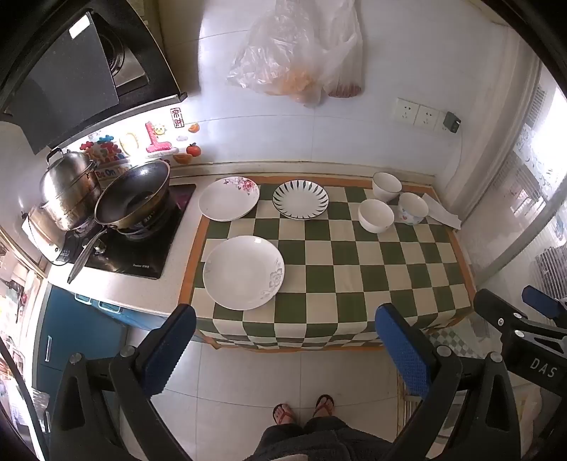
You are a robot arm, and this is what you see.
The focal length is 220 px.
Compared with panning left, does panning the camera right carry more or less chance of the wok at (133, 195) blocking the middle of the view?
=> less
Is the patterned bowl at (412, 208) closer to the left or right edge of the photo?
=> right
